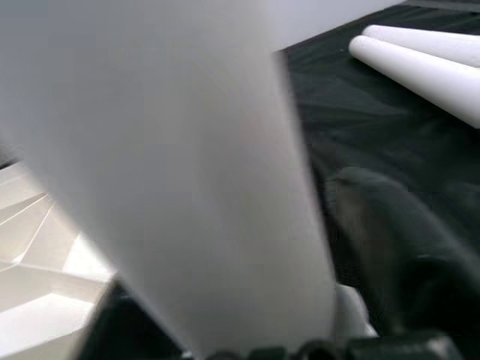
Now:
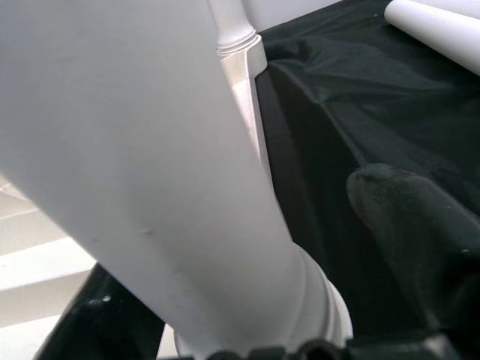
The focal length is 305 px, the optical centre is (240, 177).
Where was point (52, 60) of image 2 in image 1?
out of view
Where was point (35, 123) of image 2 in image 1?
out of view
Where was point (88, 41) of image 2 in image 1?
out of view
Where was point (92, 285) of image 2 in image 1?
on the gripper
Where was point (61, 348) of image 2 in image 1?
on the gripper
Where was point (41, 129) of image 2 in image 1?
out of view
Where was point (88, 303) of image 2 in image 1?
on the gripper
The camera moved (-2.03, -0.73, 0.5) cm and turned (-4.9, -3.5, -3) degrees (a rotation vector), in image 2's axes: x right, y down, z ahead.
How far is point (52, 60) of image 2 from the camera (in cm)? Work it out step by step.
In image 1: out of view, so can't triangulate
Estimated depth ≈ 4.3 cm
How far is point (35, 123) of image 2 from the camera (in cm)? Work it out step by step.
In image 1: out of view, so can't triangulate
Estimated depth ≈ 4.8 cm
